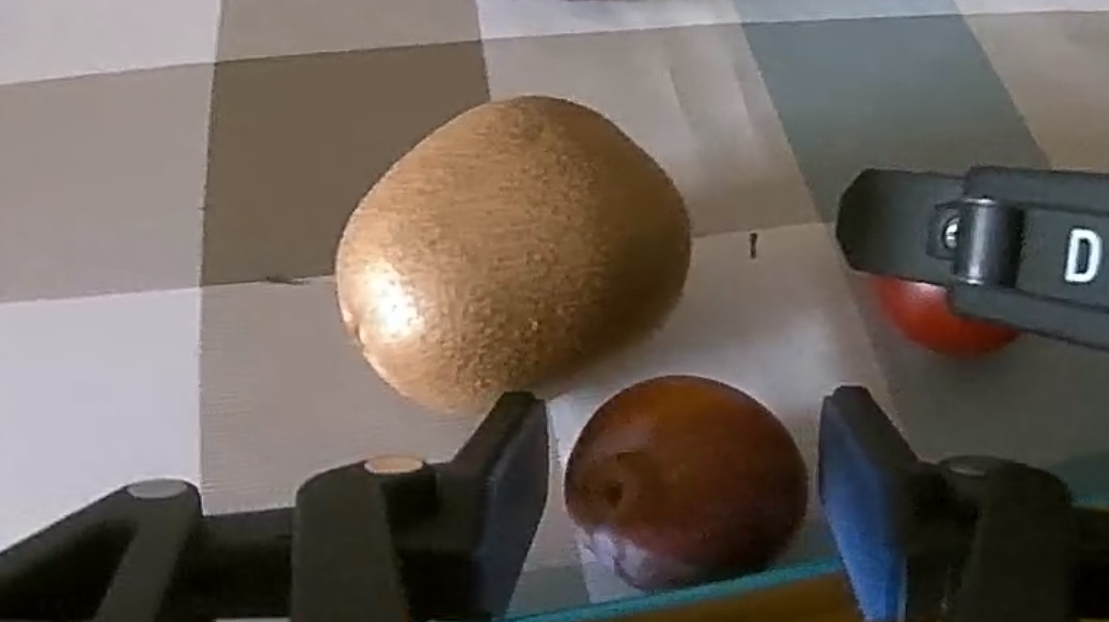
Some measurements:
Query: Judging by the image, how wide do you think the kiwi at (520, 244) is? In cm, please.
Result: I'd estimate 5.7cm.
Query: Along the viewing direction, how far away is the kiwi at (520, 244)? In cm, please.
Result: About 16.4cm from the camera.
